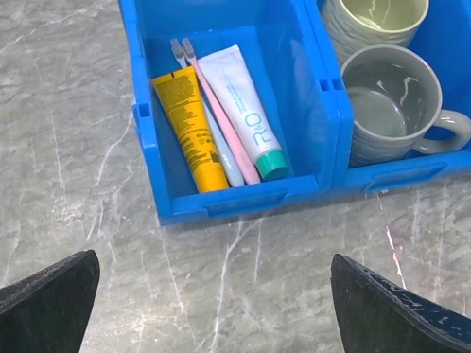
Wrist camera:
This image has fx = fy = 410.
From the camera, how far is the toothbrush located at (229, 164)? (Unit: cm)
Answer: 40 cm
What forward advance puts the fingertips level with the yellow tube located at (176, 84)? (Unit: cm)
Answer: 29 cm
Before grasping the yellow tube located at (176, 84), should you move the gripper right?
Answer: No
